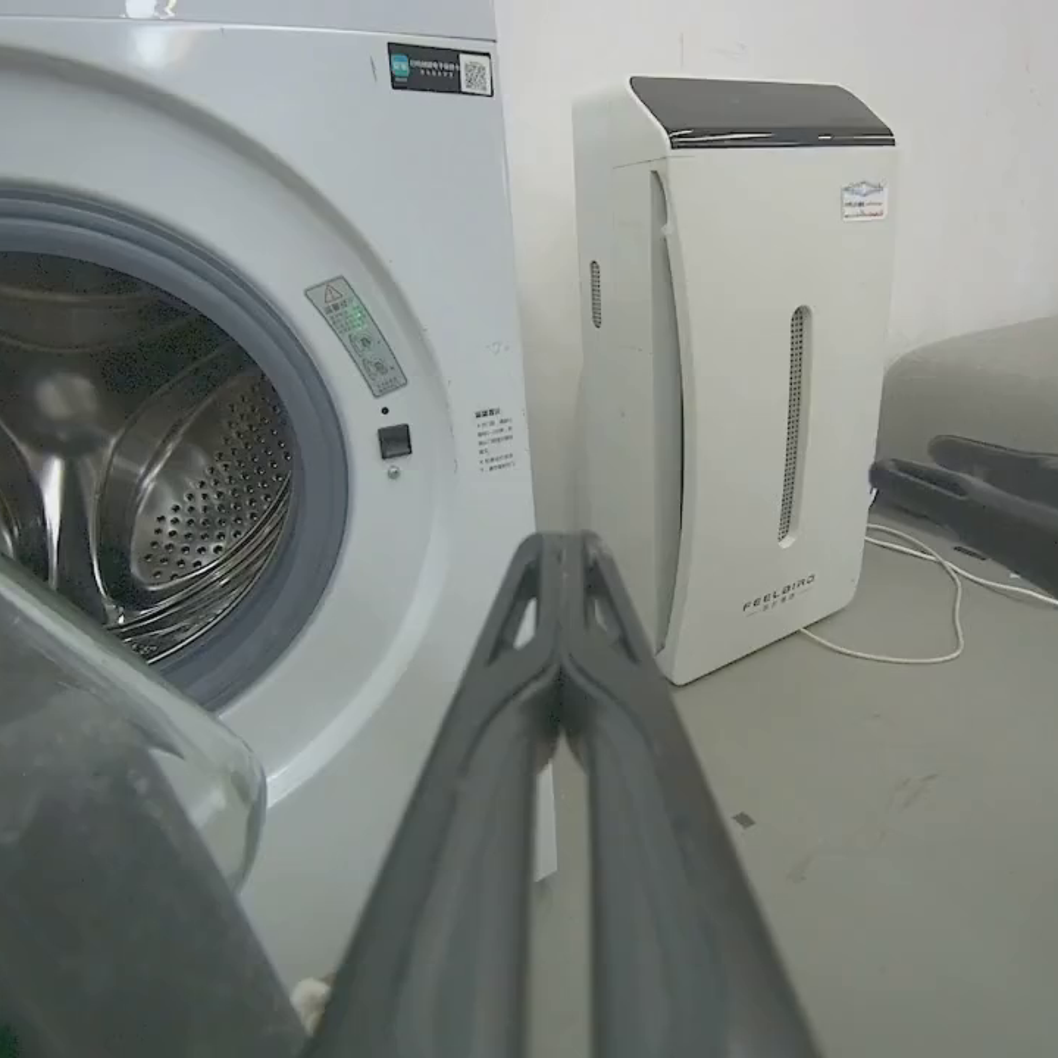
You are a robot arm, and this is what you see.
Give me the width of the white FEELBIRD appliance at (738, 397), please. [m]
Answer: 0.406 meters wide.
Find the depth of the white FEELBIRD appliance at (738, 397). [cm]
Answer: It's 85.6 centimeters away.
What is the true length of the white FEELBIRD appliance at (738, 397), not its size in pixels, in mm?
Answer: Approximately 747 millimeters.
